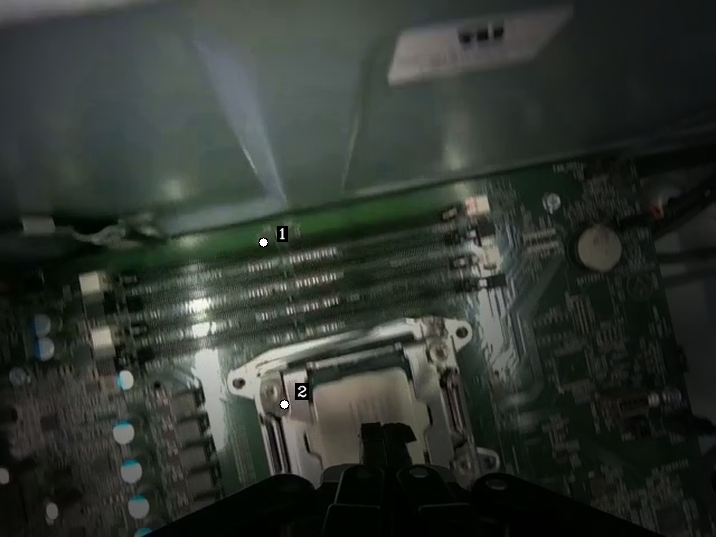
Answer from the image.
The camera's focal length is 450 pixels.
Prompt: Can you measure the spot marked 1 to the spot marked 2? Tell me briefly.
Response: Looks like 6.6 cm.

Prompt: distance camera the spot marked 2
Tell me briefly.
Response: It's roughly 17.6 cm from the lens.

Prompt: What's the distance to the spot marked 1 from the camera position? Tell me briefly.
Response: I'd say 18.1 cm.

